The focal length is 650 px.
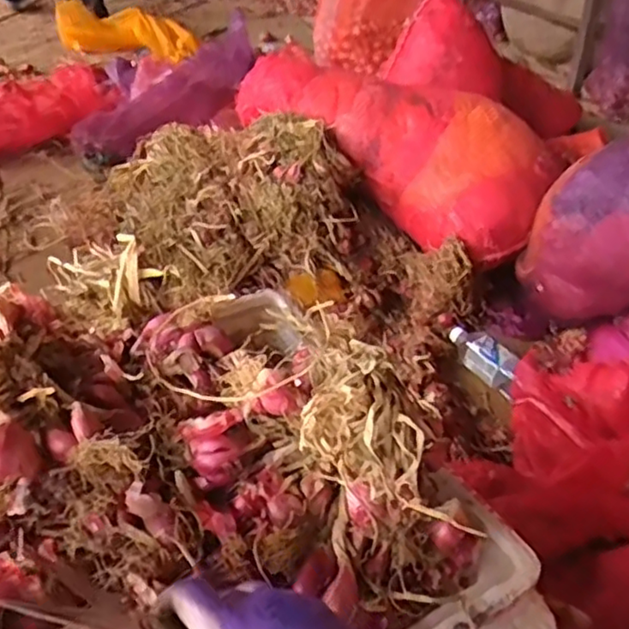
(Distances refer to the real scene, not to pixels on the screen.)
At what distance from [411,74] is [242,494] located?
1338 mm

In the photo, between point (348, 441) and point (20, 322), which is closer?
point (348, 441)

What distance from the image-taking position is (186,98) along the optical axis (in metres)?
1.734

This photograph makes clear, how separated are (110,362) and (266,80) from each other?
116.2 centimetres

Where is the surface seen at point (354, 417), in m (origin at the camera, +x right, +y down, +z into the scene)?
(0.026, 0.068, 0.430)

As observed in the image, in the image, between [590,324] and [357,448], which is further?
[590,324]

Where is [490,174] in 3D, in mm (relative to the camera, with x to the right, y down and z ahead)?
(346, -276, 1278)

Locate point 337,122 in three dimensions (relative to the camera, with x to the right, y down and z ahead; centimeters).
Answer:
(4.8, -40.6, 137.1)

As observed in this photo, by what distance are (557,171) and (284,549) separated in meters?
1.084

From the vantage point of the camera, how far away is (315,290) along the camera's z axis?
4.293 ft

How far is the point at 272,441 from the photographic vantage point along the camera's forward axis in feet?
1.597

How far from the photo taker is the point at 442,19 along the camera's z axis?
1.470 meters

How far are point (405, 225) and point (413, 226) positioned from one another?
3.0cm

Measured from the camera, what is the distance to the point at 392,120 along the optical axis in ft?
4.517

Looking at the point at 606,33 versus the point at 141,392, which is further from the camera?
the point at 606,33

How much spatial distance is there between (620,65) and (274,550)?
2.320m

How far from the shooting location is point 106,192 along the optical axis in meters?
1.549

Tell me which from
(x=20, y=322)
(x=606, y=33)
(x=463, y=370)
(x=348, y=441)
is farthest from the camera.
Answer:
(x=606, y=33)

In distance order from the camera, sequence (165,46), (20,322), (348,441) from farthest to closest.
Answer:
(165,46), (20,322), (348,441)

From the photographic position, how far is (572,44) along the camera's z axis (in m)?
2.275

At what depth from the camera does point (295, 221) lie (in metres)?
1.282

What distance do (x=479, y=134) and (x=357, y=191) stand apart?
0.956ft

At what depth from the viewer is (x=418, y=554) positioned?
1.538 ft
